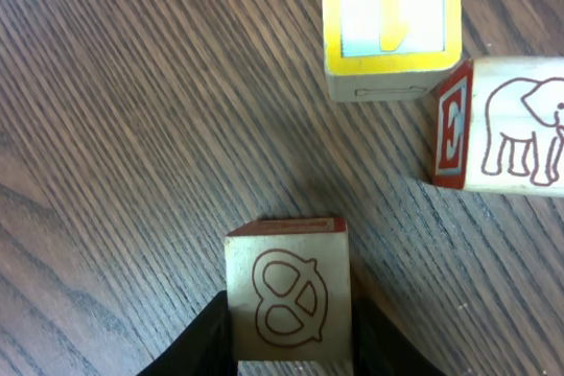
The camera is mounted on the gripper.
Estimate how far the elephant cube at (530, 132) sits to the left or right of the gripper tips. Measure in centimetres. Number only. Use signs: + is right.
4.8
